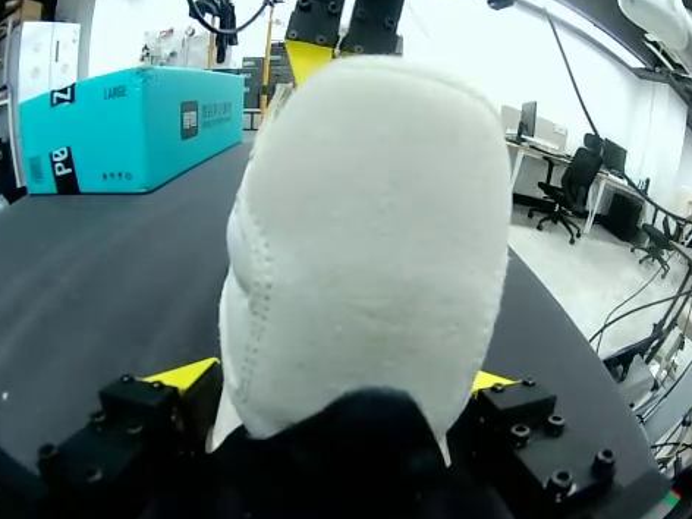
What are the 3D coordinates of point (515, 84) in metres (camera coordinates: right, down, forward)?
(1.915, -1.922, 2.647)

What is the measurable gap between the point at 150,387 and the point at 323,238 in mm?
67

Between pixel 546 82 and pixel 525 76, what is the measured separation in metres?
0.31

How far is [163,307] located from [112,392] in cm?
10.3

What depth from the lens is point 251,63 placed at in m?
2.29

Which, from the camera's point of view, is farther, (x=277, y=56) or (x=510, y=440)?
(x=277, y=56)

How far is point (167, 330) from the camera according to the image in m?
0.14

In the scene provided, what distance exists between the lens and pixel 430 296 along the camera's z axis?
0.06m

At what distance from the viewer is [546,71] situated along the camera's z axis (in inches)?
99.01

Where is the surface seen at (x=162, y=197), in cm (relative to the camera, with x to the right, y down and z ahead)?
(-21.2, -7.2, 30.6)

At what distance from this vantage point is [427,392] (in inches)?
2.43

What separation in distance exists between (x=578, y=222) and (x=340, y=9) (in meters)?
4.00

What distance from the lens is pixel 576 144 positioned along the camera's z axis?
2922 millimetres

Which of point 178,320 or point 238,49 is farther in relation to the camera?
point 238,49

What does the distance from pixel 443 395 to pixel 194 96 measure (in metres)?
0.48

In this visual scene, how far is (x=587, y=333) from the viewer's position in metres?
1.33

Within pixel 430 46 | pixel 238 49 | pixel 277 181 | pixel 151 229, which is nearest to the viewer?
pixel 277 181

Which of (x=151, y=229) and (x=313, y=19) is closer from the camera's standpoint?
(x=313, y=19)

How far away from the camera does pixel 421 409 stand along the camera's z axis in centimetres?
6.3

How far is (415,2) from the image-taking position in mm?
2235

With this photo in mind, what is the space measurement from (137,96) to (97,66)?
11.310 ft

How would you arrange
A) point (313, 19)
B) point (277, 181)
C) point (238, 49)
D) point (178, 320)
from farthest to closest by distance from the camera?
point (238, 49) > point (178, 320) > point (313, 19) > point (277, 181)

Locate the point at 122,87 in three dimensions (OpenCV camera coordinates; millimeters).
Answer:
(-251, -196, 240)
